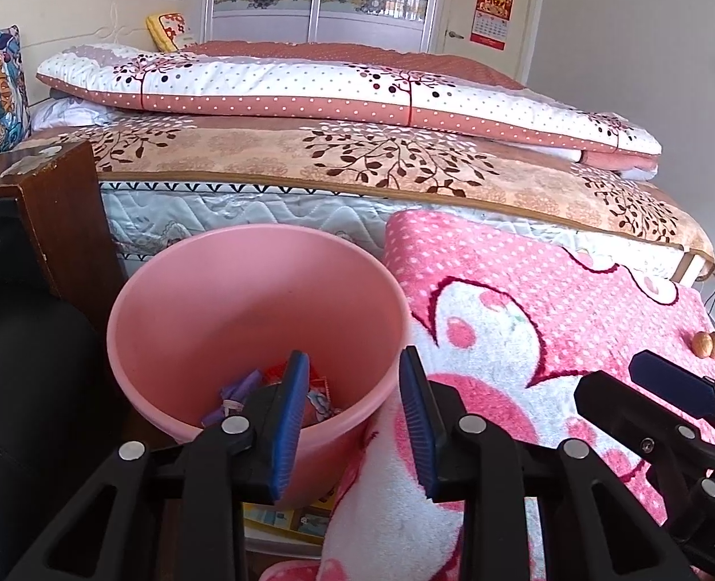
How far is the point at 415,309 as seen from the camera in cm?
28.6

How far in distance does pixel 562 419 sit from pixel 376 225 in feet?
1.460

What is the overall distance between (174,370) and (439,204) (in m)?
0.477

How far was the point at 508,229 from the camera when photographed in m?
0.620

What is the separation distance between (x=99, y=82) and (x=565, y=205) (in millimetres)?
1067

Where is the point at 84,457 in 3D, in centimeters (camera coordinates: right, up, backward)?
(-44.9, -28.7, -40.5)

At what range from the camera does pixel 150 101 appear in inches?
24.13

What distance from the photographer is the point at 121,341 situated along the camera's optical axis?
0.673 feet

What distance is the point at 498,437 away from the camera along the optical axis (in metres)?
0.074

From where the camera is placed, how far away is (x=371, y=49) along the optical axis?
144.5 cm

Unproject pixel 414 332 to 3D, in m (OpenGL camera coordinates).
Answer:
(0.043, -0.032, -0.266)

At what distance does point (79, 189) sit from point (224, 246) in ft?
1.153

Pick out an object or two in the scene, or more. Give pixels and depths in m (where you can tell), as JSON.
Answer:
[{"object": "pink dotted blanket", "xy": [552, 303], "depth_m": 0.338}, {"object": "pink plastic bin", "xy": [214, 292], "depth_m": 0.329}, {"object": "bed", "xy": [352, 149], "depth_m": 0.586}, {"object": "dark wooden nightstand", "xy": [48, 212]}]

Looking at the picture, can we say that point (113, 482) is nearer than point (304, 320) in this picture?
Yes

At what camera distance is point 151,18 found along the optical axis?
3.595 feet

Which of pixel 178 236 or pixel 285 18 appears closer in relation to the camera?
pixel 178 236

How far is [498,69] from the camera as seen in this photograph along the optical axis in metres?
2.790

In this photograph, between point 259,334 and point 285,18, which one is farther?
point 285,18
